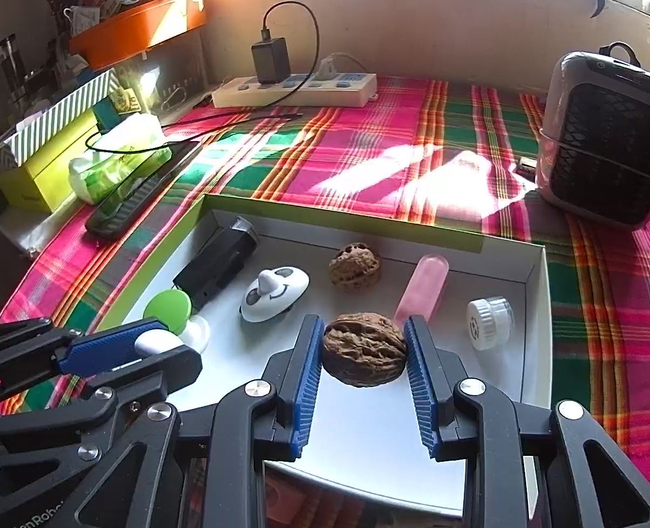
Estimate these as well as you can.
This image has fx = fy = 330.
1. What depth does the camera see the shallow white tray at <535, 311> at, in metres?
Its depth is about 0.153 m.
2. Camera-to-white round cap at <489, 323> range, in metres?
The depth is 0.146 m.
3. Camera-wise, the small grey heater at <610, 139> or the brown walnut at <364, 350>, which is closer?
The brown walnut is nearer the lens.
